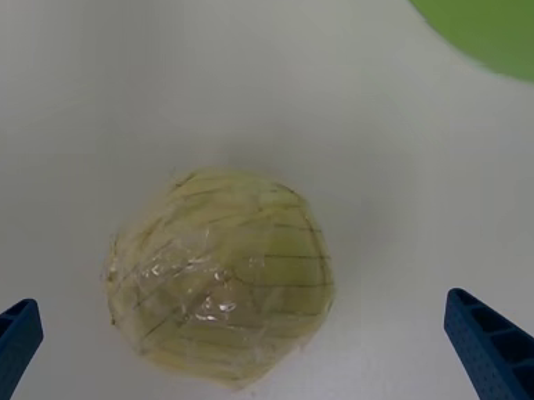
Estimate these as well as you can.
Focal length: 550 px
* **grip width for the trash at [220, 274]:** 2.5 inches.
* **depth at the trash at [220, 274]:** 5.5 inches.
